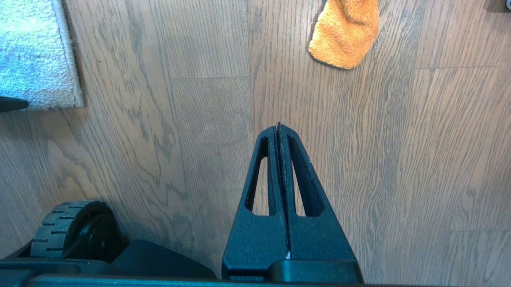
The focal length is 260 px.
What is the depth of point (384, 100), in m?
0.41
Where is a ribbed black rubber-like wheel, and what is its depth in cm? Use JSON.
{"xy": [64, 220], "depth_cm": 39.6}
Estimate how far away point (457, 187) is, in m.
0.47
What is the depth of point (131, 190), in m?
0.48
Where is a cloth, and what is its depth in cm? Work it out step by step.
Pixel: (346, 28)
Endpoints: (317, 21), (375, 39)
Size in pixels = sqrt((375 - 317)^2 + (39 - 21)^2) = 61 px
Actual size ≈ 8.3 cm
Distance from the camera = focal length * actual size / size in pixels = 260 * 8.3 / 61 = 35.4 cm
